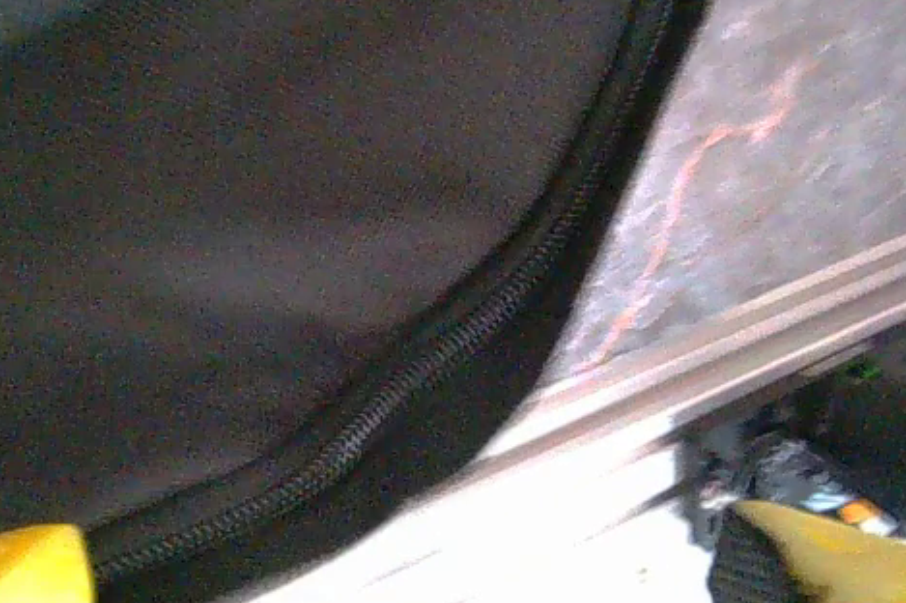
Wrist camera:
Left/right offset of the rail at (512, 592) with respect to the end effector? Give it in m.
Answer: Right: 0.050 m.
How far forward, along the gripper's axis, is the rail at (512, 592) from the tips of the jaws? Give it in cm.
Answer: 16.0 cm.
